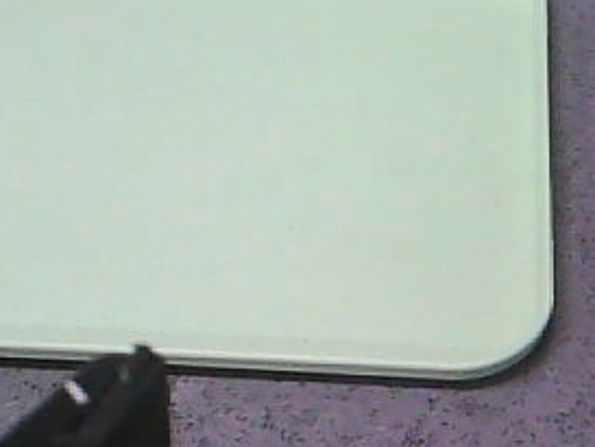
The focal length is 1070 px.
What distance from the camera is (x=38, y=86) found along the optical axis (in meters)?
0.50

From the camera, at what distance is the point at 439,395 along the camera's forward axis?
36.5 centimetres

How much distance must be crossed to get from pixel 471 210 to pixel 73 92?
191 mm

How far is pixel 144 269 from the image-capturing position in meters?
0.42

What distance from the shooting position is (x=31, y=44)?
0.52 meters

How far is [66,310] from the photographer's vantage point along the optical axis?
0.40 meters

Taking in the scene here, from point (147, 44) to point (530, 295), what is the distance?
231 mm

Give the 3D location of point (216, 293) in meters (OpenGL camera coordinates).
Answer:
(-0.029, -0.025, -0.404)

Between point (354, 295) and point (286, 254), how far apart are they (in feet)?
0.11

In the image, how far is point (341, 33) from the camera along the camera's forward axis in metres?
0.51

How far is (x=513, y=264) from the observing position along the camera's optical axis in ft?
1.31

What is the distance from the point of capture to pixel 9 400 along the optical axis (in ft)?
1.26

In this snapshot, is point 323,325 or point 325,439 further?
point 323,325

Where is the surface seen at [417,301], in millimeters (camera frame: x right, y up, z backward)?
(44, -29, -391)

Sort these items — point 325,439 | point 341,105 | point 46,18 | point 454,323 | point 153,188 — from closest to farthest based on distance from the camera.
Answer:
point 325,439 → point 454,323 → point 153,188 → point 341,105 → point 46,18

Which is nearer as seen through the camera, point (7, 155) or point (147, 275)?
point (147, 275)

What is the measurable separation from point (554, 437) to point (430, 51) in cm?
21.3

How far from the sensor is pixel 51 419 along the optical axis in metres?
0.10

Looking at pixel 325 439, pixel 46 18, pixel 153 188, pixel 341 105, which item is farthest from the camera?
pixel 46 18

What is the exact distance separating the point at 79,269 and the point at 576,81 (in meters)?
0.23

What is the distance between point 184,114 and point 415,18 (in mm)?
126

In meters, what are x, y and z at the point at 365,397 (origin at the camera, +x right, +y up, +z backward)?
(0.023, -0.058, -0.368)

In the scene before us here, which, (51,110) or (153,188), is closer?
(153,188)
